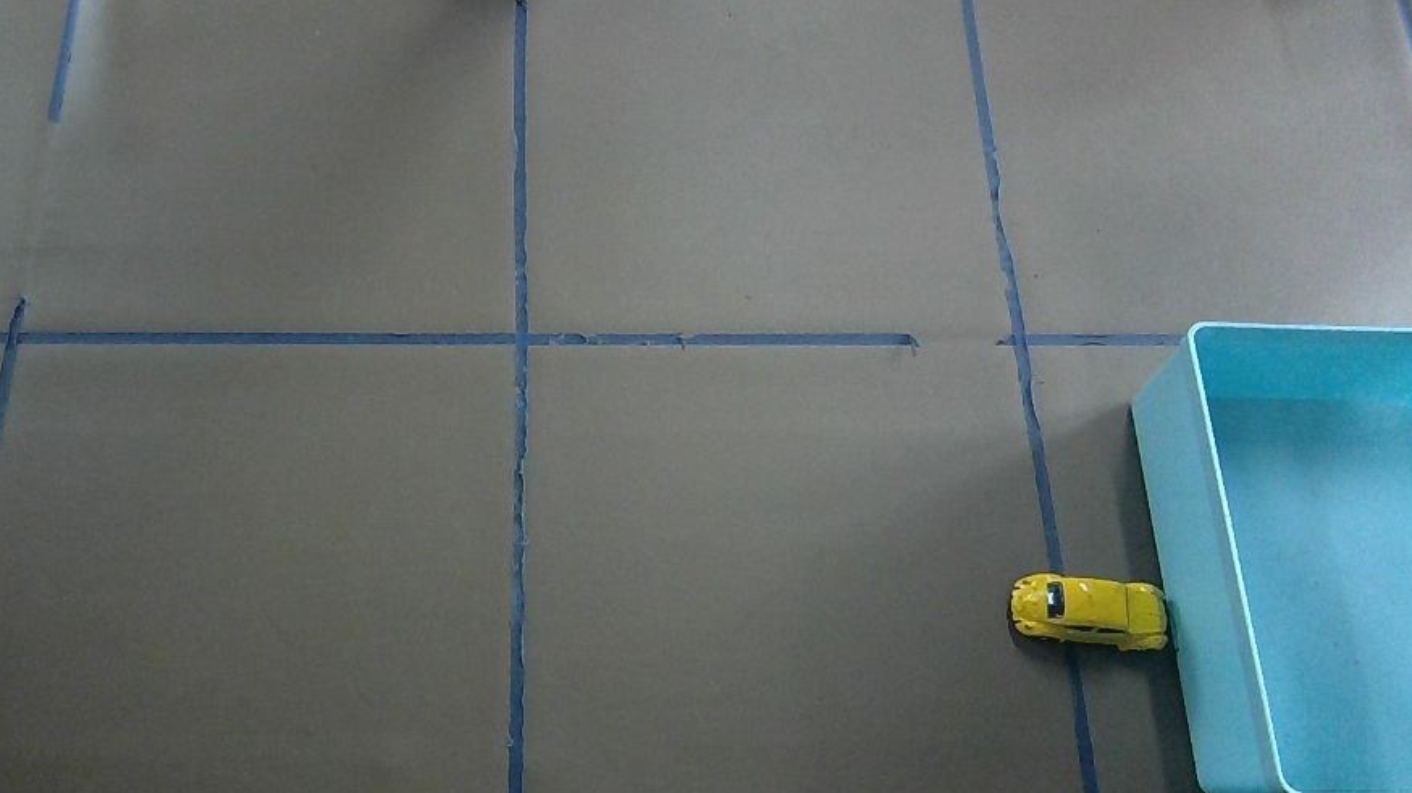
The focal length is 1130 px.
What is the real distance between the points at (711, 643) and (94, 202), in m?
0.616
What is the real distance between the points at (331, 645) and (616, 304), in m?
0.347
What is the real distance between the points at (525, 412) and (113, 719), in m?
0.371
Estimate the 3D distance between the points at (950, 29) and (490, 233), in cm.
46.4
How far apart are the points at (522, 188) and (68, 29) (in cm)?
43.3
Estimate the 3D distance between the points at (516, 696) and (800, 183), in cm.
49.0
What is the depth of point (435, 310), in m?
0.904
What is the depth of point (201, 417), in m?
0.868
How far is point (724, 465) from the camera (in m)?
0.860
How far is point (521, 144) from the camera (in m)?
0.967
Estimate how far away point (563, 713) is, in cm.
79.3
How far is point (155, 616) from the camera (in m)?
0.818
